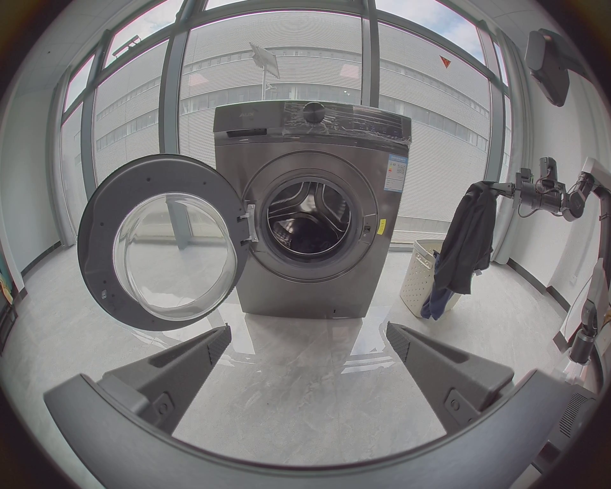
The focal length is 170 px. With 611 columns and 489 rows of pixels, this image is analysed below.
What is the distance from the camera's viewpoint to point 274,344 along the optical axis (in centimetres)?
61.7

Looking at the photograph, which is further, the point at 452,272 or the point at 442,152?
the point at 442,152

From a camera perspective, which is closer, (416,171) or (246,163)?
(246,163)

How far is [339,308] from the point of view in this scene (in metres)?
0.698

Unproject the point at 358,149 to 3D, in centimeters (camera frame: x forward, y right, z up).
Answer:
(41.3, 14.9, 26.5)

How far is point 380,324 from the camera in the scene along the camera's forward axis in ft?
2.338

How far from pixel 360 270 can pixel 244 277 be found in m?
0.452

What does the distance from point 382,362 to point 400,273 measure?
722 mm

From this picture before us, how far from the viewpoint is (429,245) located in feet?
2.607

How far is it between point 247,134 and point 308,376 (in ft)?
2.670

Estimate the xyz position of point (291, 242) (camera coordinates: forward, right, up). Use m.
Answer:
(0.725, -0.062, 0.007)

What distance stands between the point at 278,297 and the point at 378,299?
0.572m

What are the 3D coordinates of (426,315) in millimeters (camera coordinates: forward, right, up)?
(634, 574, -339)

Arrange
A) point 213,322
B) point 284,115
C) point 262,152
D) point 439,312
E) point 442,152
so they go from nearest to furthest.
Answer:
point 284,115 < point 262,152 < point 439,312 < point 213,322 < point 442,152

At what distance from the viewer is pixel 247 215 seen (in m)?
0.491

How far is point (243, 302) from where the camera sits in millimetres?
697

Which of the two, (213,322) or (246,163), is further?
(213,322)

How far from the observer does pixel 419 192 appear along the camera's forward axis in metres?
1.234

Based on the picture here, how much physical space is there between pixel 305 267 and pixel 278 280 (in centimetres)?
11.8

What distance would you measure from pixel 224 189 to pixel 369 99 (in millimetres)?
1080

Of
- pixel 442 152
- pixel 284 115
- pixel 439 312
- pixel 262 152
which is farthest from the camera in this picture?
pixel 442 152

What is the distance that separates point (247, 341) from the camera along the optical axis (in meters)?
0.616

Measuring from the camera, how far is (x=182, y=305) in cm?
36.9
